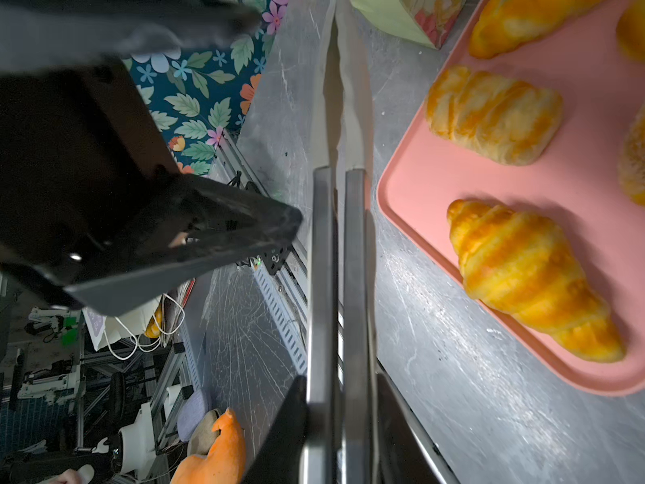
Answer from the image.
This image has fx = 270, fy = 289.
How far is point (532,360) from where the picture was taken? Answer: roughly 22.0 cm
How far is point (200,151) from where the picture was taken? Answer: roughly 71.3 cm
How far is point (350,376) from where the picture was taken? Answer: roughly 7.9 cm
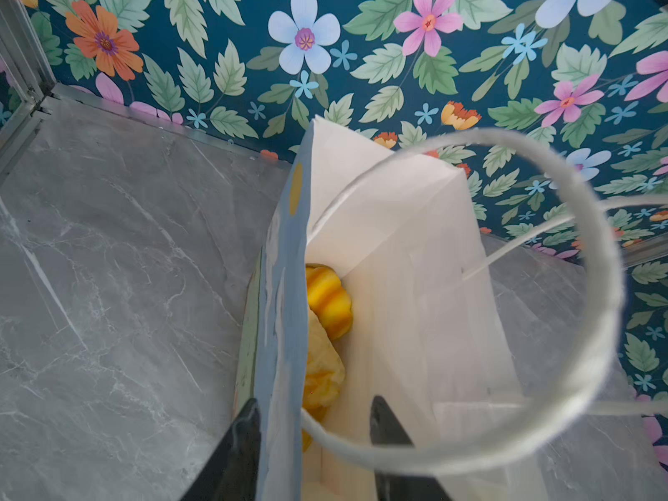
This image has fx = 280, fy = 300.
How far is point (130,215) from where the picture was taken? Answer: roughly 34.9 cm
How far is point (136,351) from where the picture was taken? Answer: roughly 29.3 cm
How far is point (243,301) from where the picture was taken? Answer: roughly 36.3 cm
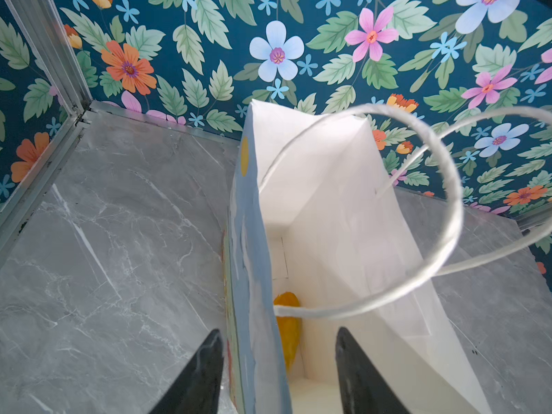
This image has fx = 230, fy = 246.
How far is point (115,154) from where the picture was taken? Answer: roughly 41.8 cm
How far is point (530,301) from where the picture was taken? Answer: roughly 53.8 cm
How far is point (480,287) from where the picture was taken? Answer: roughly 51.4 cm
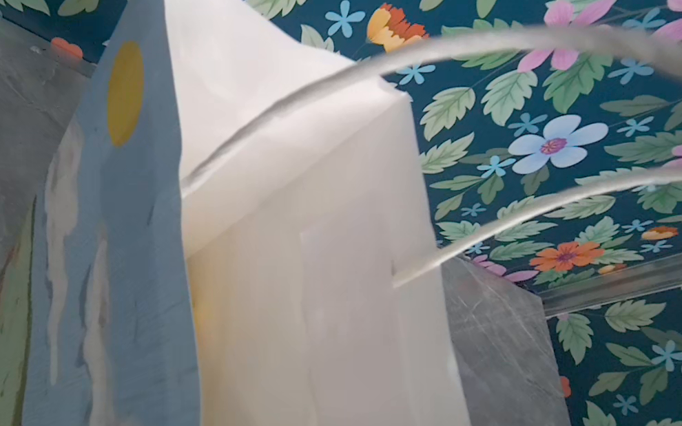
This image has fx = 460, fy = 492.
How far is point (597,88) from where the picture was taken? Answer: roughly 56.2 cm
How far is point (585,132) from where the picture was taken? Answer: roughly 61.2 cm
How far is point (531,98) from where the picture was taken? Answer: roughly 55.9 cm
